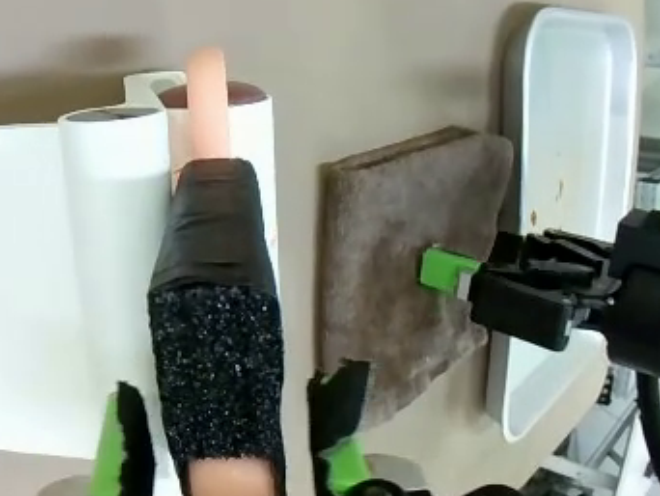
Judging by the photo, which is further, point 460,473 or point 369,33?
point 460,473

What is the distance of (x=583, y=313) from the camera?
34.1 cm

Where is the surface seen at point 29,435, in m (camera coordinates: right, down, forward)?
(-0.090, 0.057, 0.193)

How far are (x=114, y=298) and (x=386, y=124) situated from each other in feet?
0.851

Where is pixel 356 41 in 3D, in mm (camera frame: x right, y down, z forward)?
(15, -108, 356)

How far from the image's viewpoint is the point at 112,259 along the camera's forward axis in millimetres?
157

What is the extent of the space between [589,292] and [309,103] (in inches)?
6.76

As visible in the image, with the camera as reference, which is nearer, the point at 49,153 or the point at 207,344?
the point at 207,344

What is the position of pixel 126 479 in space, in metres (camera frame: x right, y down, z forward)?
(-0.035, 0.041, 0.115)

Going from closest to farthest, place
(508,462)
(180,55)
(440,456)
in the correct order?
(180,55)
(440,456)
(508,462)

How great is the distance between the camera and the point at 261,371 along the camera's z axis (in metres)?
0.104

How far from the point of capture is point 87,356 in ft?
0.561

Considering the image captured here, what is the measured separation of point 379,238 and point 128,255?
0.236 metres

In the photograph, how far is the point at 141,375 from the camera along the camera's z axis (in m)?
0.165

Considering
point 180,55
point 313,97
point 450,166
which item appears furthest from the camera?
point 450,166

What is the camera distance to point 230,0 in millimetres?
284

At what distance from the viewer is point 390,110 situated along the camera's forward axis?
393 millimetres

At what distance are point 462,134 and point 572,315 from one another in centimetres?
14.7

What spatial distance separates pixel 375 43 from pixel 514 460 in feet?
1.623

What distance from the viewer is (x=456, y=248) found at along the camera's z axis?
17.60 inches

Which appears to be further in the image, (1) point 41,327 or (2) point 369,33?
(2) point 369,33

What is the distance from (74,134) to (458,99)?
1.131 feet

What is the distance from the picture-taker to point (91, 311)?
0.162m
